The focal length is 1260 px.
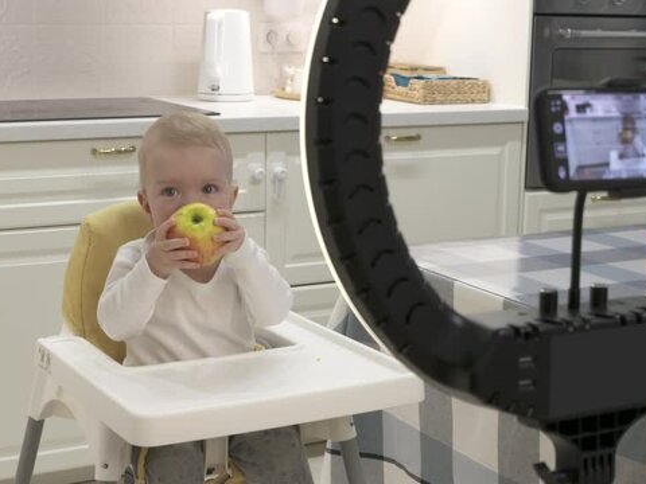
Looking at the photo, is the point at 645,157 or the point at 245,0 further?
the point at 245,0

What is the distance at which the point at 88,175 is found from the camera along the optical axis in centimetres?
297

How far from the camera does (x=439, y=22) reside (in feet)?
13.1

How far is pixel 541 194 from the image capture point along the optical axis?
11.9ft

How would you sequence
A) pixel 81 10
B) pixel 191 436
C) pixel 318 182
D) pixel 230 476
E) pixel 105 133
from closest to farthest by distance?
1. pixel 318 182
2. pixel 191 436
3. pixel 230 476
4. pixel 105 133
5. pixel 81 10

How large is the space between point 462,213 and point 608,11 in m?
0.75

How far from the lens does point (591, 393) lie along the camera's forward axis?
0.70 metres

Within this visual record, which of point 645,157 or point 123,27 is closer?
point 645,157

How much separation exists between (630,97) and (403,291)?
0.57 ft

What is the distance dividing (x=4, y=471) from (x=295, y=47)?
5.20ft

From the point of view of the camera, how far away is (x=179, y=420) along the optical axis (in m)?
1.39

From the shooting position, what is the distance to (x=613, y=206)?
12.2ft

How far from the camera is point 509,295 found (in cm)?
175

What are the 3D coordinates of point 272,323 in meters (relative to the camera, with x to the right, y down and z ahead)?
(-0.07, 0.11, 1.76)

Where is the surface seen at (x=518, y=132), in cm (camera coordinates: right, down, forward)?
(55, -31, 354)

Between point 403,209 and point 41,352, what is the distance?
71.2 inches

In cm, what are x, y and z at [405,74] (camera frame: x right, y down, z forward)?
(24, -50, 372)

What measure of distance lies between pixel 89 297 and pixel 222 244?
0.33 meters

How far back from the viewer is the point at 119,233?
1862 millimetres

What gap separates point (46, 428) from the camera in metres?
3.02

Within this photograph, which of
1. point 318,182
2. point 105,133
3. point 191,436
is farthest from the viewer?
point 105,133

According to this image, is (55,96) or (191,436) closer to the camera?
(191,436)

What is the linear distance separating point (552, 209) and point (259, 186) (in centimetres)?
96
